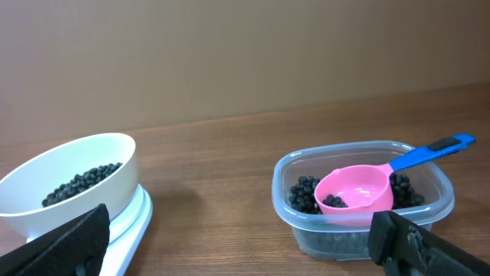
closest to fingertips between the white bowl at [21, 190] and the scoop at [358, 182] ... The scoop
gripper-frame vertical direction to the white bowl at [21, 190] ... Down
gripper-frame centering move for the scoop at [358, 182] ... Right: 4.7 inches; down: 4.2 inches
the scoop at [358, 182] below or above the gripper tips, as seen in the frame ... Above
